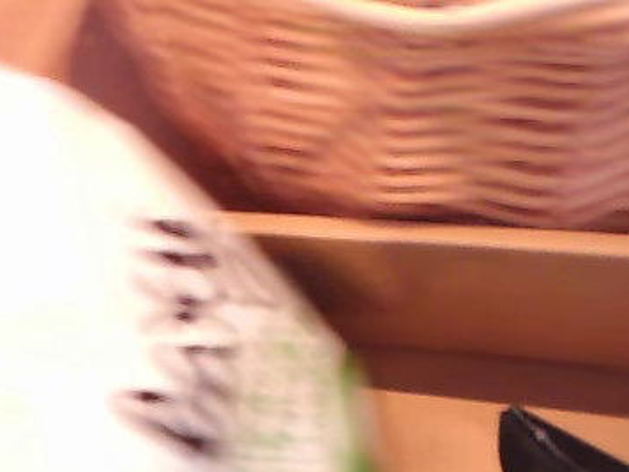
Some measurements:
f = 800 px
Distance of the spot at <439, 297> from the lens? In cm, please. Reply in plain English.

The depth is 18.7 cm.

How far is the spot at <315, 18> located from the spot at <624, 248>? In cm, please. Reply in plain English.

Around 7.6 cm, point to point.

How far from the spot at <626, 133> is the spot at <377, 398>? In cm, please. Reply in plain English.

I'd say 9.2 cm.

